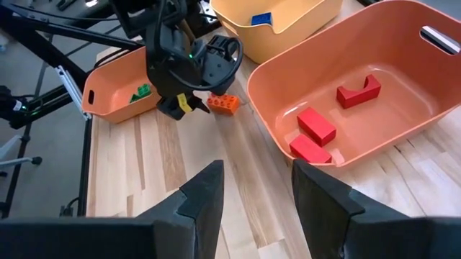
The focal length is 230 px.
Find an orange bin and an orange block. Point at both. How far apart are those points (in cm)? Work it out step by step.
Orange bin: pixel (375, 45), depth ≈ 39.6 cm
Orange block: pixel (223, 104), depth ≈ 47.2 cm
Offset in the image plane ≈ 28.0 cm
Depth offset = 47.2 − 39.6 = 7.6 cm
Straight-line distance = √(offset in the image plane² + depth offset²) = √(28.0² + 7.6²) = 29.0 cm
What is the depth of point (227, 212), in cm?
38.6
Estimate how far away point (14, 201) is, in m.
1.783
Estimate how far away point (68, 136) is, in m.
1.975
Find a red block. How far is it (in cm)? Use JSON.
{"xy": [349, 98], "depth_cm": 38.5}
